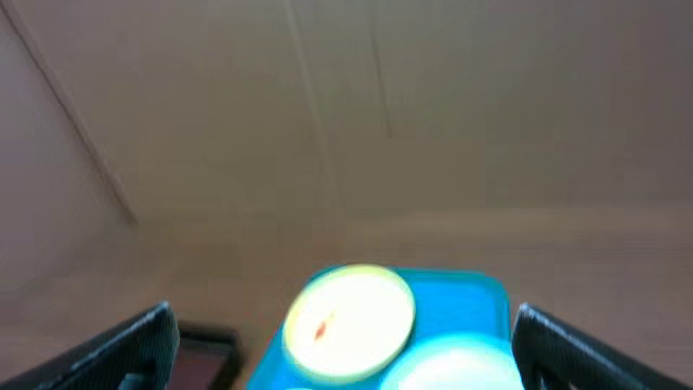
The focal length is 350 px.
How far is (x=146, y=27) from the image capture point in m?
0.696

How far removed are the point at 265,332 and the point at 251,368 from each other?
6.4 cm

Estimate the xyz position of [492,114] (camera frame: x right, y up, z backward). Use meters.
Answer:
(0.240, 0.128, -0.565)

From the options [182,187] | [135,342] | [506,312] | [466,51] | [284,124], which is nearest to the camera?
[135,342]

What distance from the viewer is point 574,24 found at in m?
0.475

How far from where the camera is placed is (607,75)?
1.606 feet

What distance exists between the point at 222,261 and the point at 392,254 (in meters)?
0.371

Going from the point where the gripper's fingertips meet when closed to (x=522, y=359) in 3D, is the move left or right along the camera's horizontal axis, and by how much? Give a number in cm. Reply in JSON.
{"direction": "right", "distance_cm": 4.6}

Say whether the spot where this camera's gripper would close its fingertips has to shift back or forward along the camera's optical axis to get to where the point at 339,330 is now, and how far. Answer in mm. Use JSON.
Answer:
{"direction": "forward", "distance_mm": 407}

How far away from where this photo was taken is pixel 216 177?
832mm

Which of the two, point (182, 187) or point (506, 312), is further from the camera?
point (182, 187)

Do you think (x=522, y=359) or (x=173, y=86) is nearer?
(x=522, y=359)

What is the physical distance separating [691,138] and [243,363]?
2.334 ft

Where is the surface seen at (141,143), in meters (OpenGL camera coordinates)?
(-0.497, 0.123, -0.859)

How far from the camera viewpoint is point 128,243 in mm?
963

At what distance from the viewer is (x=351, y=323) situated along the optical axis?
508 mm

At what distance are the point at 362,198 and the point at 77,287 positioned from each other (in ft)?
2.293

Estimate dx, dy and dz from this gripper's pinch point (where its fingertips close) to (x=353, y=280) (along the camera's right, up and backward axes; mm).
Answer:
(17, -104, -472)

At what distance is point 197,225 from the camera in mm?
941

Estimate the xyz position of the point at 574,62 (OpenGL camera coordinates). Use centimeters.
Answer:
(32.9, 18.7, -49.5)

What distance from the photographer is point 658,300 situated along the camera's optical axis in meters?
0.421

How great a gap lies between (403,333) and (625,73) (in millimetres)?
469

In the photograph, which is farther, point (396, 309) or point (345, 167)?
point (345, 167)

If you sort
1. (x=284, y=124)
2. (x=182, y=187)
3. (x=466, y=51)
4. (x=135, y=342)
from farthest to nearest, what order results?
(x=182, y=187) → (x=284, y=124) → (x=466, y=51) → (x=135, y=342)

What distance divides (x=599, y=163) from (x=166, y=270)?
86.0cm

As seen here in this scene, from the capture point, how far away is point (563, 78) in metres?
0.509

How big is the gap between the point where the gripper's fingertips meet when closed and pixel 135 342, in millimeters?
49
